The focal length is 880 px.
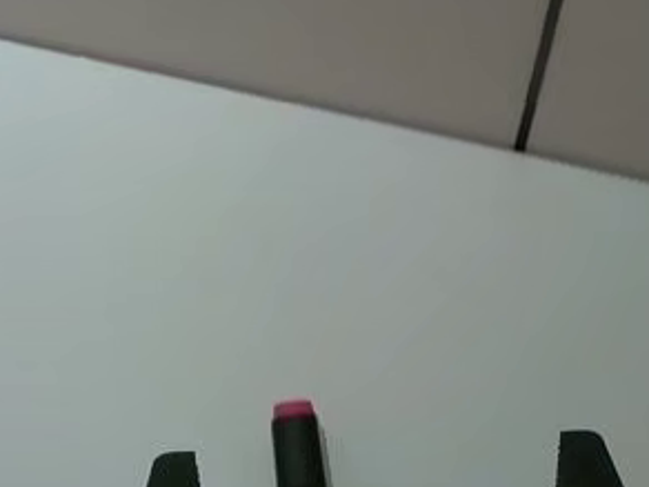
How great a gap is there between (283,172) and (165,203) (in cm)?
4.4

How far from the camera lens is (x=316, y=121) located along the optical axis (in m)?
0.34

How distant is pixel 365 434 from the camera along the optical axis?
278 mm

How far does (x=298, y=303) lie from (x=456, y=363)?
5.6 centimetres

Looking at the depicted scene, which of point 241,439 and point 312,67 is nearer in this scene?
point 241,439

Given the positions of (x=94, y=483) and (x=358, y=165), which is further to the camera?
(x=358, y=165)

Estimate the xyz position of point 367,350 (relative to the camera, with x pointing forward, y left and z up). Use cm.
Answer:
(29.1, -1.5, -3.5)

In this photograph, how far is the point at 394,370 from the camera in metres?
0.29

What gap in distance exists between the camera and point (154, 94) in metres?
0.35

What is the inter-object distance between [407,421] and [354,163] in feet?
0.33

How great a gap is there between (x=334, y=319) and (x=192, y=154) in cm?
8.6

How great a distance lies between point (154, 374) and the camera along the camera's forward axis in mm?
287

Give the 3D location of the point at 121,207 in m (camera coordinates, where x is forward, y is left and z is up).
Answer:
(0.318, 0.073, 0.013)

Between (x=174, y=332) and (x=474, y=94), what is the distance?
0.451 ft

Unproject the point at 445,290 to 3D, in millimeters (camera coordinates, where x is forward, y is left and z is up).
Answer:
(300, -42, -16)

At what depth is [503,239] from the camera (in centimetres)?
30.9

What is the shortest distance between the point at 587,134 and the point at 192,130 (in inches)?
5.84

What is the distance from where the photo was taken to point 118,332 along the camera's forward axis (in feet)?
0.96

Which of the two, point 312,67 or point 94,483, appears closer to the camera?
point 94,483

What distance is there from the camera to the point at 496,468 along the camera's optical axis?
0.895 feet

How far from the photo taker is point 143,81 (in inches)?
13.75
